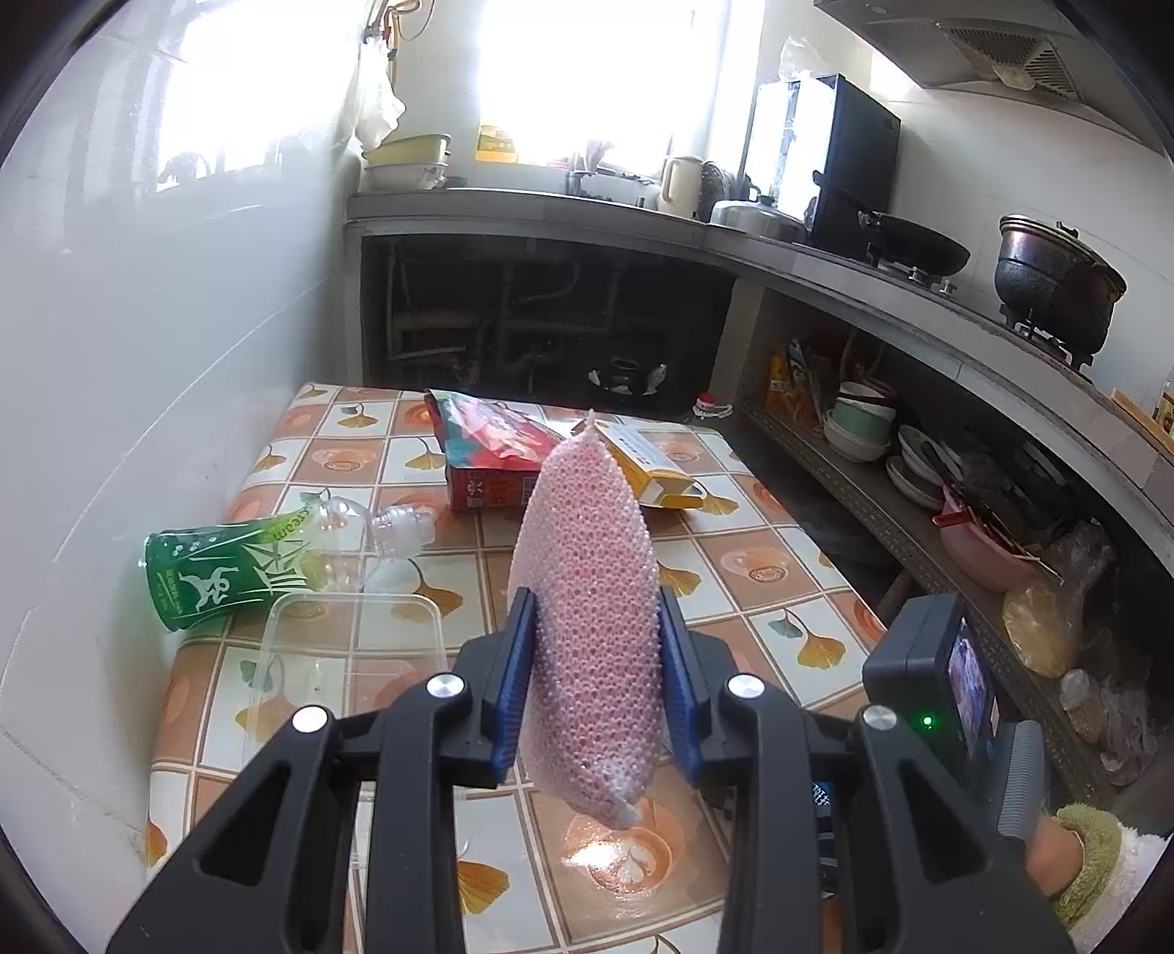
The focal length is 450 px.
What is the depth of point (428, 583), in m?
0.32
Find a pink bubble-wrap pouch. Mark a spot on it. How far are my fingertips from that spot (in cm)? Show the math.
Where the fingertips would meet: pixel (586, 613), depth ≈ 13.1 cm
Pink bubble-wrap pouch: pixel (593, 720), depth ≈ 8.4 cm
Ahead = object depth - fingertip depth = 8.4 - 13.1 = -4.7 cm
Right of the fingertips ≈ 0.1 cm
Down from the fingertips ≈ 1.1 cm
Distance = √(ahead² + right² + down²) = √((-4.7)² + 0.1² + 1.1²) = 4.8 cm
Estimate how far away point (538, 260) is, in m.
1.10
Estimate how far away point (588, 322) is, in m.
1.41
